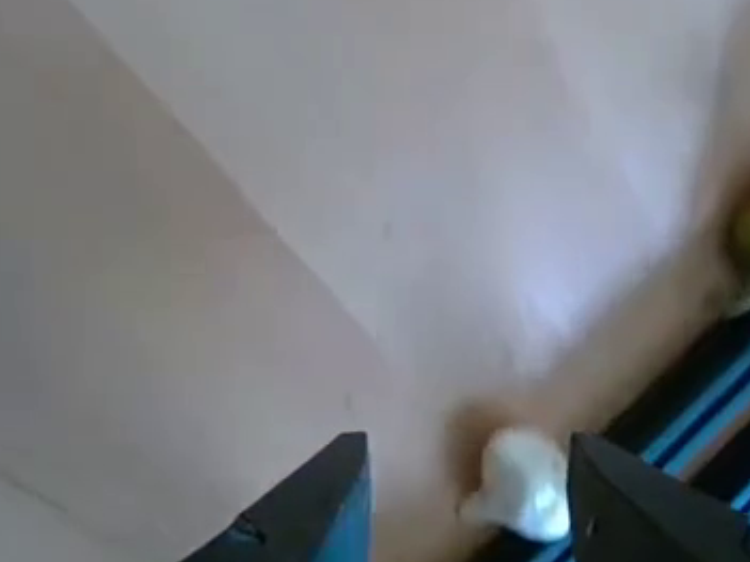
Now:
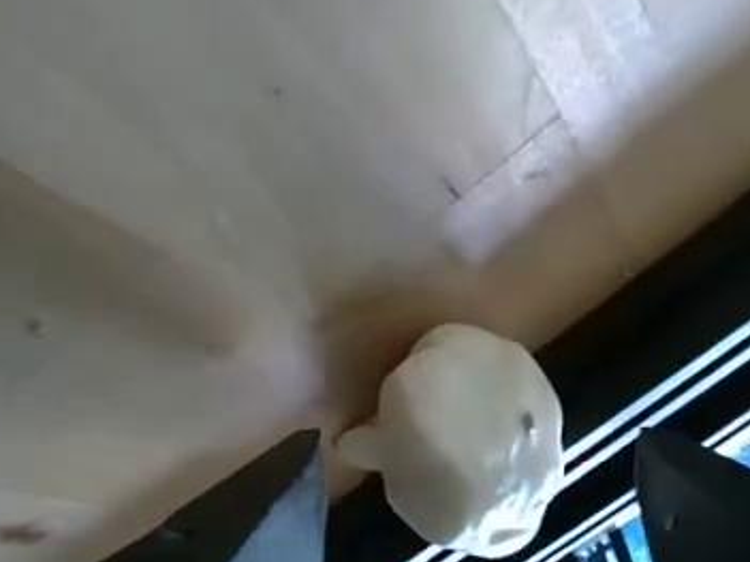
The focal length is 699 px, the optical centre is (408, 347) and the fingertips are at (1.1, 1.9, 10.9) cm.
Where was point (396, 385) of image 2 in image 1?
[488, 462]
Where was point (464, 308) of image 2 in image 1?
[522, 418]
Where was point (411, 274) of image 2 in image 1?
[495, 393]
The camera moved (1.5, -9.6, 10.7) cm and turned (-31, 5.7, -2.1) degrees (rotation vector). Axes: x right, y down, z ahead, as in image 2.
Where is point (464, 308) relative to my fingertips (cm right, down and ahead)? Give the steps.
Same point in image 1: (522, 418)
Lens distortion: small
With the camera's turn undone = (522, 418) rotated by (31, -5.7, 2.1) degrees = (462, 23)
Disparity in y = 23 − 308 = -285 px
Pixels from centre = 23 − 347 = -324 px
Depth = (focal length × move down − pixels from centre × move ahead) / disparity = (699 × (-9.6) − (-324) × 10.7) / (-285) = (-6710.4 − (-3466.8)) / (-285) = -3243.6 / (-285) = 11.4 cm
Right of the camera = (x − centre x) × depth / focal length = (464 − 408) × 11.4 / 699 = 0.9 cm
Down from the camera = (y − centre y) × depth / focal length = (308 − 347) × 11.4 / 699 = -0.6 cm
Offset = (right, down, depth) − fingertips = (0.9, -0.6, 11.4) − (1.1, 1.9, 10.9) = (-0.2, -2.5, 0.5) cm
Between the fingers? no
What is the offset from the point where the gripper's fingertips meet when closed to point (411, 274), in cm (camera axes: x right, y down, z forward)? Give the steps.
Same point in image 1: (495, 393)
Lens distortion: small
With the camera's turn undone = (495, 393) rotated by (31, -5.7, 2.1) degrees = (435, -9)
Disparity in y = -9 − 274 = -283 px
Pixels from centre = -9 − 347 = -356 px
Depth = (focal length × move down − pixels from centre × move ahead) / disparity = (699 × (-9.6) − (-356) × 10.7) / (-283) = (-6710.4 − (-3809.2)) / (-283) = -2901.2 / (-283) = 10.3 cm
Right of the camera = (x − centre x) × depth / focal length = (411 − 408) × 10.3 / 699 = 0.0 cm
Down from the camera = (y − centre y) × depth / focal length = (274 − 347) × 10.3 / 699 = -1.1 cm
Offset = (right, down, depth) − fingertips = (0.0, -1.1, 10.3) − (1.1, 1.9, 10.9) = (-1.1, -3.0, -0.6) cm
Between the fingers? no
